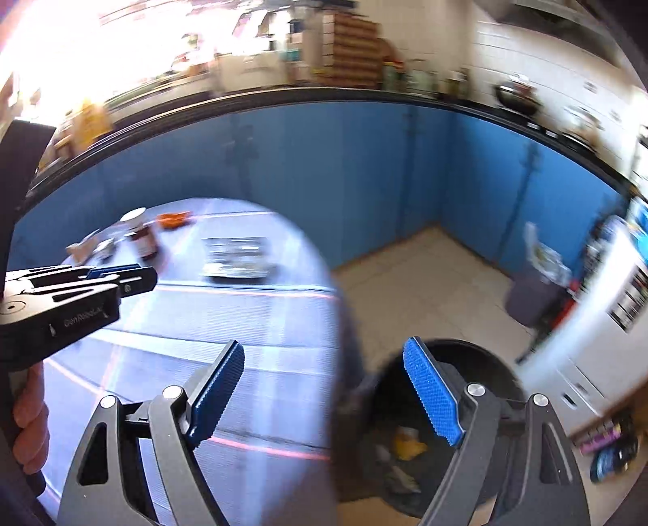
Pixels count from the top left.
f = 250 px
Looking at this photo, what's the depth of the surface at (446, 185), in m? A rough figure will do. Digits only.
1.22
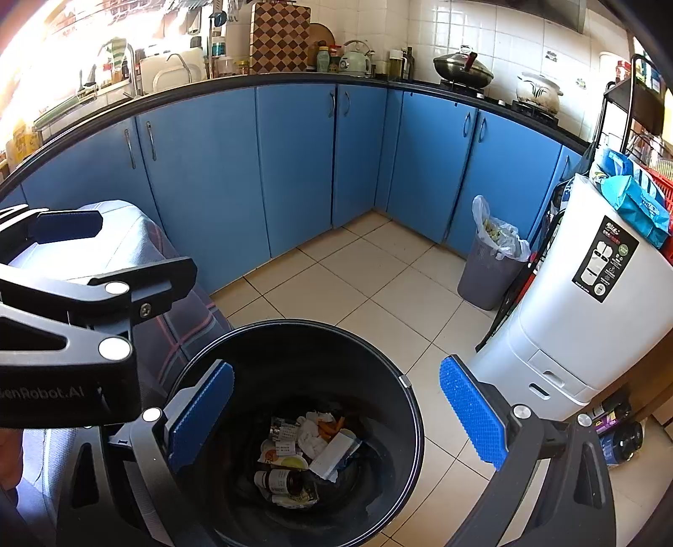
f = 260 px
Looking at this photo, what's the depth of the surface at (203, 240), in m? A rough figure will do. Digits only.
0.79
